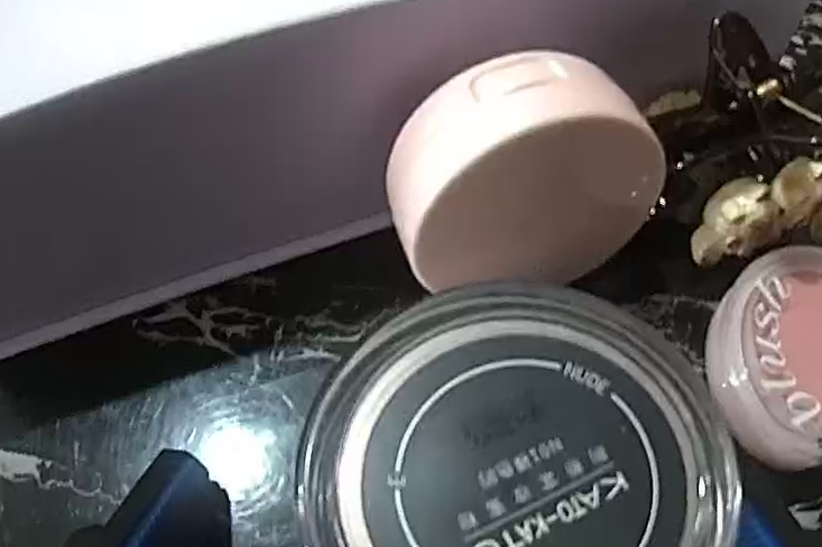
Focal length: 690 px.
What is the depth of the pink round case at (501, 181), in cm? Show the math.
Physical span ≈ 4.6 cm
Edges: (393, 224), (648, 124)
Span in the image = sqrt((648 - 393)^2 + (224 - 124)^2) = 274 px
Depth = focal length * physical span / span in the image = 690 * 4.6 / 274 = 11.6 cm
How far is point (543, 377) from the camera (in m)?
0.101
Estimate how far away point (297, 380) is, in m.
0.130
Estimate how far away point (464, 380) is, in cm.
10.0
